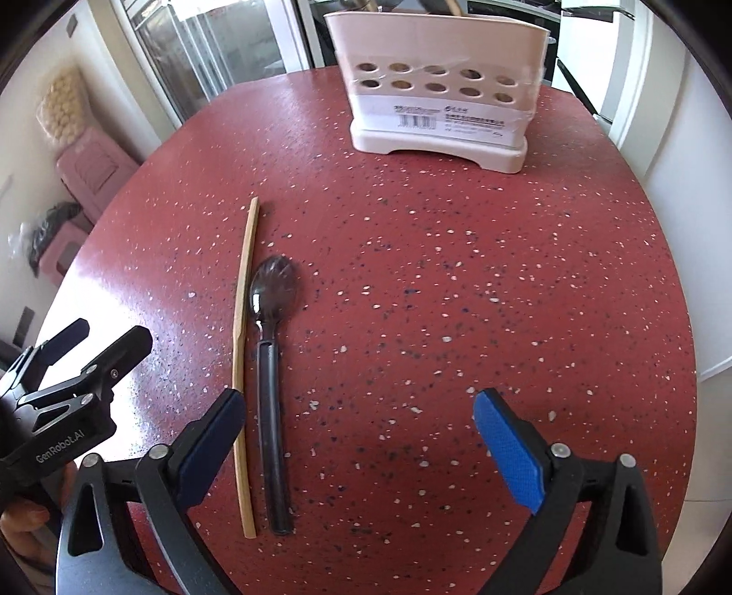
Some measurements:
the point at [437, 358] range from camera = 13.6 cm
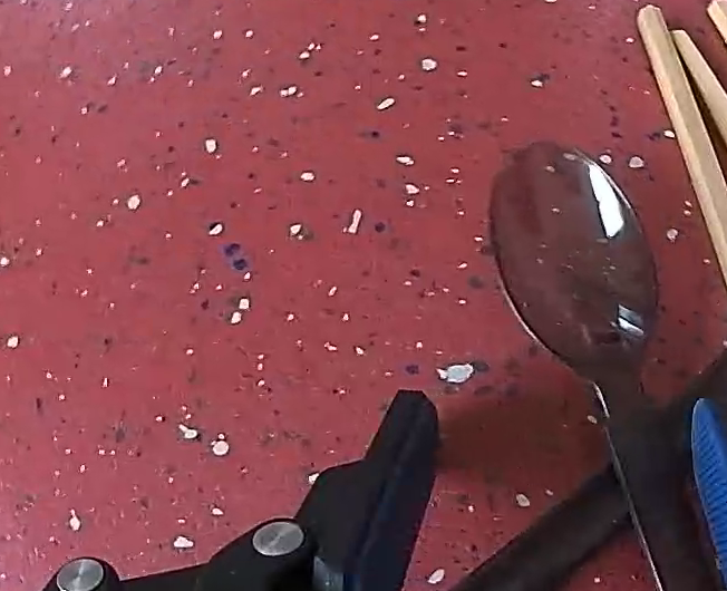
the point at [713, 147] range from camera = 15.1 cm
